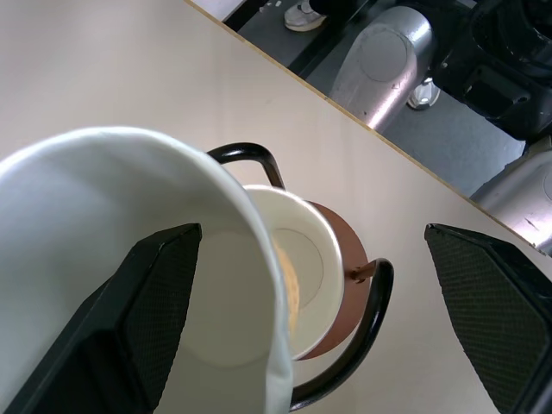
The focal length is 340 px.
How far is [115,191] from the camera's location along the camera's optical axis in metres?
0.090

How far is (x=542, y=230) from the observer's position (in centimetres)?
35.9

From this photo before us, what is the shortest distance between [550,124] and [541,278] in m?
0.354

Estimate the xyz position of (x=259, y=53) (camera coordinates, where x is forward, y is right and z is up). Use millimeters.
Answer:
(274, -14, 126)

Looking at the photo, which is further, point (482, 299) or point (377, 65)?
point (377, 65)

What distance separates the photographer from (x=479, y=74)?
1.052ft

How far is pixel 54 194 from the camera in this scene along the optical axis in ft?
0.252

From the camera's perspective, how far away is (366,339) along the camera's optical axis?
0.353ft

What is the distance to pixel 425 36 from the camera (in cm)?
34.6

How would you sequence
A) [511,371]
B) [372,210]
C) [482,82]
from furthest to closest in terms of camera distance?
[482,82] → [372,210] → [511,371]

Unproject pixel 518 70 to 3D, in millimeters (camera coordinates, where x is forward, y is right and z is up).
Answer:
(291, 211, 121)

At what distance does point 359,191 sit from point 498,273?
17.7 centimetres

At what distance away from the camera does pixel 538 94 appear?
298mm

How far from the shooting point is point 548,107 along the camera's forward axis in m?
0.307

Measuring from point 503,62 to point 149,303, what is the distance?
356 millimetres

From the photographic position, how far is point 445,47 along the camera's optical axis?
34.5cm

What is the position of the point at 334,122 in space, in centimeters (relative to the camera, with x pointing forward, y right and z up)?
(25.8, 4.4, 6.6)

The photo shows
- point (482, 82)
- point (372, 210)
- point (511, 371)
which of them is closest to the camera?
point (511, 371)

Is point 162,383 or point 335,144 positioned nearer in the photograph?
point 162,383

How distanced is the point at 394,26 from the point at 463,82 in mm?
91

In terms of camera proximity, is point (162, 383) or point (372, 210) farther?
point (372, 210)

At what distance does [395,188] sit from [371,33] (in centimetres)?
21.3

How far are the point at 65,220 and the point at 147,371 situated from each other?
0.144 ft
